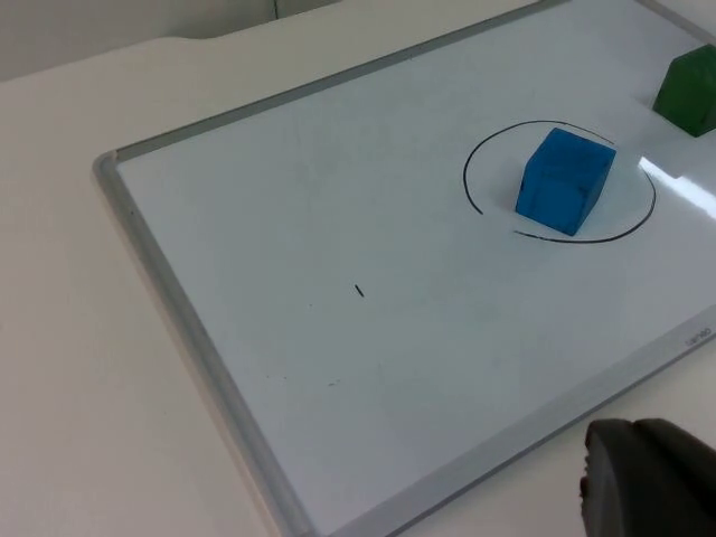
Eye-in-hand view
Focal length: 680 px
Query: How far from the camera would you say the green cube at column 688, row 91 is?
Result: 572 mm or so.
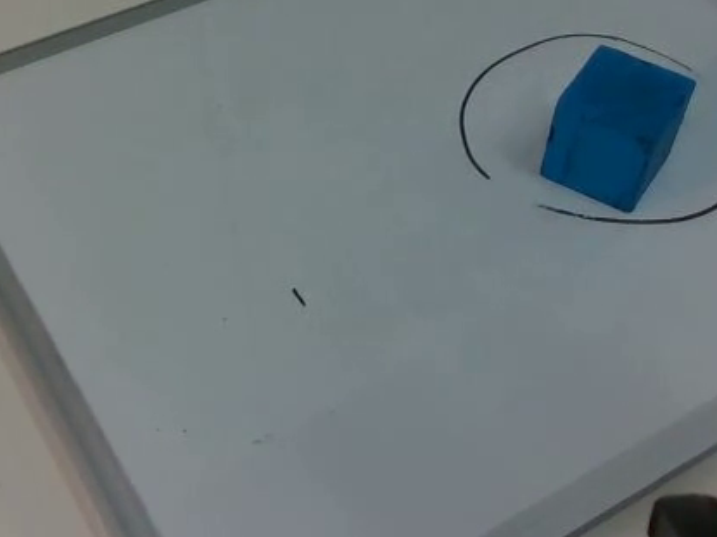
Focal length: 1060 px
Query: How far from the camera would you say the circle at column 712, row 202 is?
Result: 530 mm or so.
